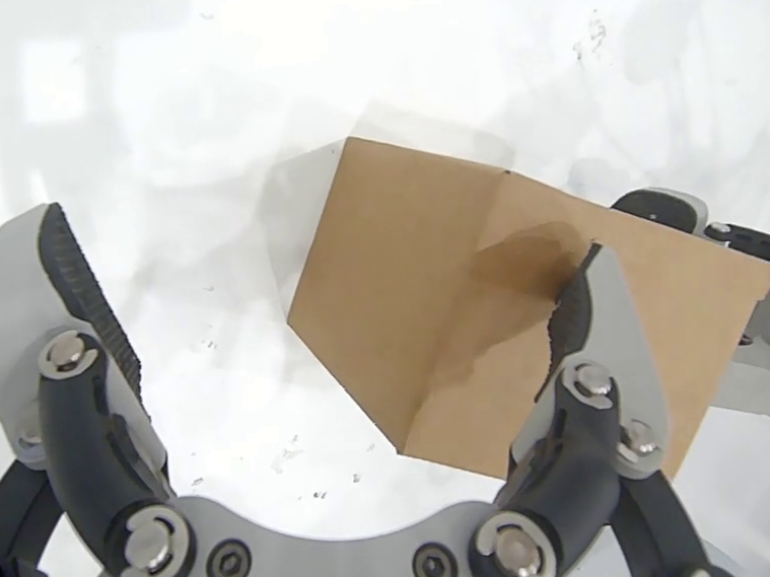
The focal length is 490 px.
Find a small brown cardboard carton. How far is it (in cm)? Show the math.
Position in the image: (436, 269)
Edge pixels: (472, 471), (564, 193)
Size in the image = sqrt((564 - 472)**2 + (471 - 193)**2) = 293 px
True size ~ 8.2 cm
Depth = focal length * true size / size in the image = 490 * 8.2 / 293 = 13.7 cm
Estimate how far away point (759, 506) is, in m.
3.349
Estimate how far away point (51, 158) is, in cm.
14.4
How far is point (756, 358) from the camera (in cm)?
16.6
